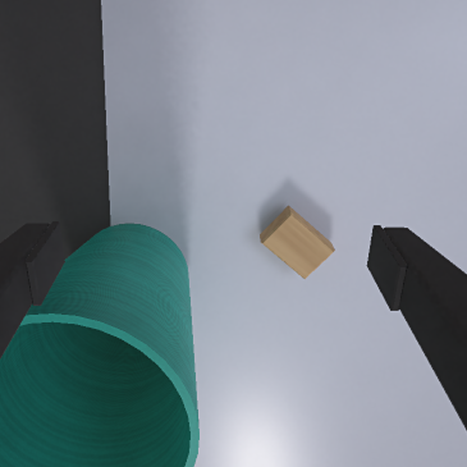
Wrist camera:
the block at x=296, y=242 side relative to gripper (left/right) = right
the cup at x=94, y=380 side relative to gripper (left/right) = left
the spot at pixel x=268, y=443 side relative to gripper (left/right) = right
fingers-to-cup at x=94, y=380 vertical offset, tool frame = down: 10.4 cm
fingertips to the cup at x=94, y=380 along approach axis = 4.6 cm
